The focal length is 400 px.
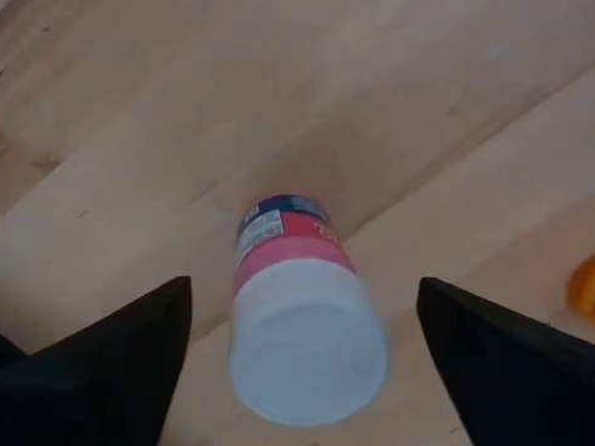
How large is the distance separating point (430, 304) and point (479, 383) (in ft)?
0.074

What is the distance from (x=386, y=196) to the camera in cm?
16.6

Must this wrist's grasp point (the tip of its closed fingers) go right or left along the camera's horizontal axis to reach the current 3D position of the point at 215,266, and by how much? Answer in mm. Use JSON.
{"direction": "left", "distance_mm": 39}

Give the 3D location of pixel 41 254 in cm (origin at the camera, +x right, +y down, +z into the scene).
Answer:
(-10.7, 1.3, 16.1)

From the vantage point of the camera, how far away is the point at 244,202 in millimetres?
161

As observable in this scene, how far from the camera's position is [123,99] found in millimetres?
142

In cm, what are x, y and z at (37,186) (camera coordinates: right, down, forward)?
(-10.1, -1.4, 15.0)

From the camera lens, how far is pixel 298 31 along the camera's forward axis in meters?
0.139

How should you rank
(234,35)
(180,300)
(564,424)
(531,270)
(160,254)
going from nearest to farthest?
1. (564,424)
2. (180,300)
3. (234,35)
4. (160,254)
5. (531,270)

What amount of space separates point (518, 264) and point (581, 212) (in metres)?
0.033

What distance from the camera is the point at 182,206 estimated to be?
15.9cm

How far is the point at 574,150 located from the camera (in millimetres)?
166

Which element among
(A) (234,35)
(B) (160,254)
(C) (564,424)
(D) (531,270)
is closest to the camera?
(C) (564,424)

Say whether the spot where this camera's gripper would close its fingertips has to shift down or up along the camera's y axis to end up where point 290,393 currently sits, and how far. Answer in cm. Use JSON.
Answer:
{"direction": "down", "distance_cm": 2.0}

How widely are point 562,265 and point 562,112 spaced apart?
0.070 metres

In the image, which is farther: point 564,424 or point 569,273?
point 569,273

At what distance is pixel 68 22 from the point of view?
0.131 m

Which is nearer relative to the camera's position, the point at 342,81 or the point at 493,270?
the point at 342,81

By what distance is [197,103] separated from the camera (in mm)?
145

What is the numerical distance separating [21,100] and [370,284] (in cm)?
15.6

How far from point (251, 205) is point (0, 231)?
0.337ft

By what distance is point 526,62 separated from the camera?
151 millimetres

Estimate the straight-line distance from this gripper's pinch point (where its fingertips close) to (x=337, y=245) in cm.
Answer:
1.9

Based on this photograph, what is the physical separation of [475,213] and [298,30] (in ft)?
0.338

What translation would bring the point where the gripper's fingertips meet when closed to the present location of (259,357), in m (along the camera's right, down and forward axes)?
(-0.012, 0.011, -0.019)

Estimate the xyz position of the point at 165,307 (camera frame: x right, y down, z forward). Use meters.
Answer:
(-0.027, 0.018, 0.081)

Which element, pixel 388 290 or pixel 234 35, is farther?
pixel 388 290
